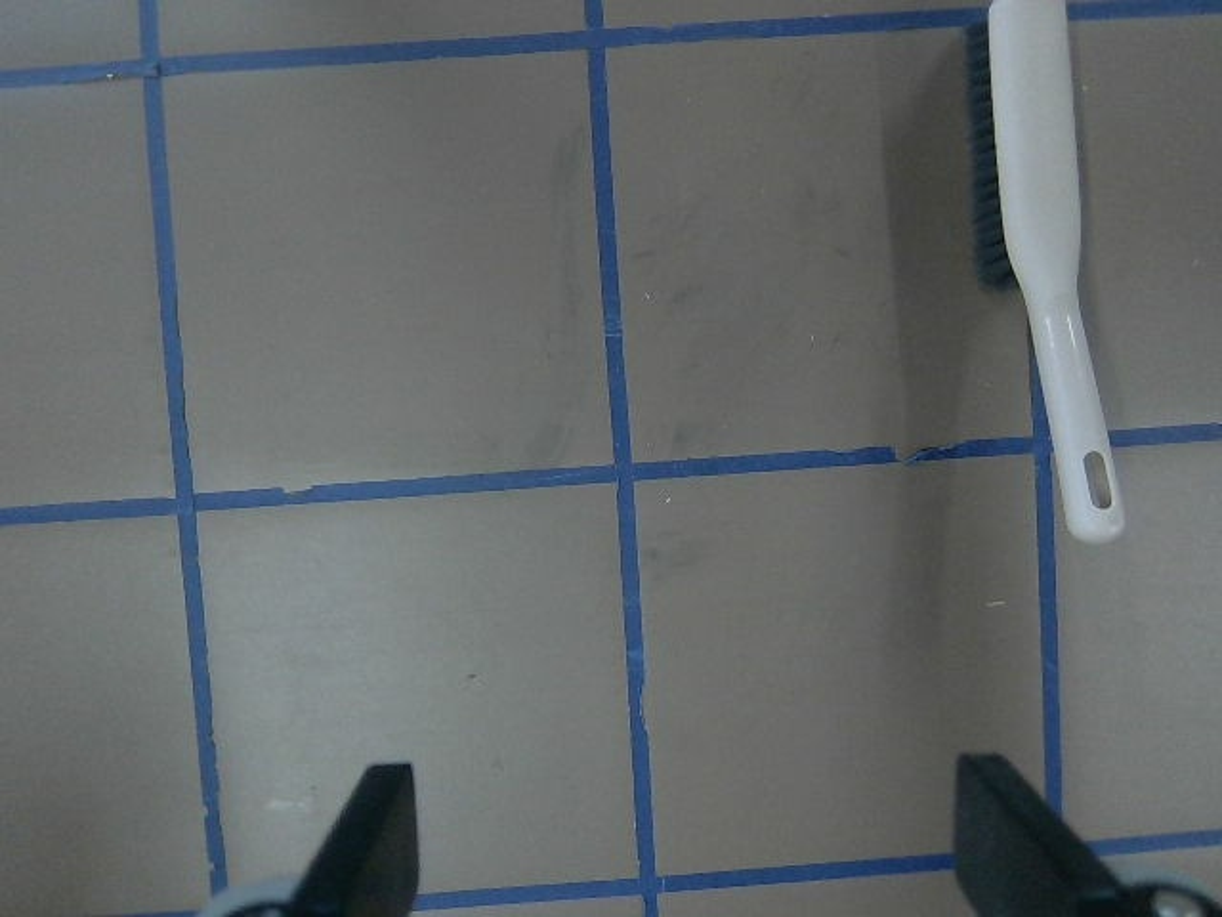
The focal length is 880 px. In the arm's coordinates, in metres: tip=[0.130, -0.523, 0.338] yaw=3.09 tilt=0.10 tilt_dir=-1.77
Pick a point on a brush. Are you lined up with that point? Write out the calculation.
Brush: pixel (1020, 77)
Spot straight below the gripper: (630, 566)
Offset right in the picture ≈ 0.196 m
Offset up in the picture ≈ 0.247 m
Picture right, in the arm's axes = (cos(yaw), sin(yaw)) = (cos(3.09), sin(3.09)) = (-0.999, 0.052)
Picture up, in the arm's axes = (-sin(yaw), cos(yaw)) = (-0.052, -0.999)
Move = offset right × picture right + offset up × picture up = 0.196 × (-0.999, 0.052) + 0.247 × (-0.052, -0.999) = (-0.209, -0.237) m
Goal = tip + move = (0.130, -0.523) + (-0.209, -0.237) = (-0.079, -0.760) m
Distance to move = √((-0.209)² + (-0.237)²) = 0.316 m
Lined up (within 0.02 m)? 0.316 ≥ 0.02, so no
